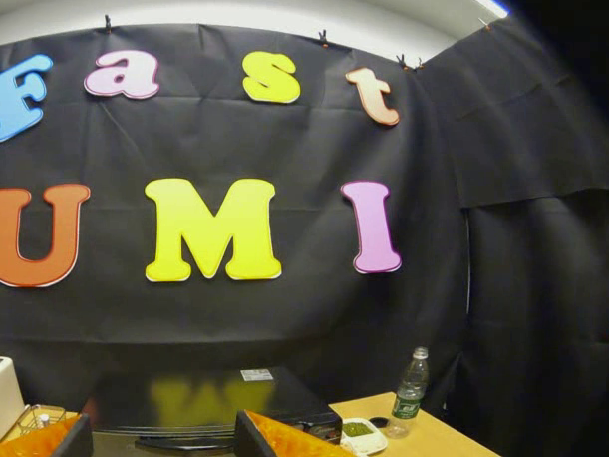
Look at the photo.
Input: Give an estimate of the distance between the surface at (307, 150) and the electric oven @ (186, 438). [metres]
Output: About 0.836 metres.
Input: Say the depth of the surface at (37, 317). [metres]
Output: The depth is 0.500 metres.
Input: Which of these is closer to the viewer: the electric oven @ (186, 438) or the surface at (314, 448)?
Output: the surface at (314, 448)
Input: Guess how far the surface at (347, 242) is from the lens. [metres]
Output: Maybe 0.872 metres.
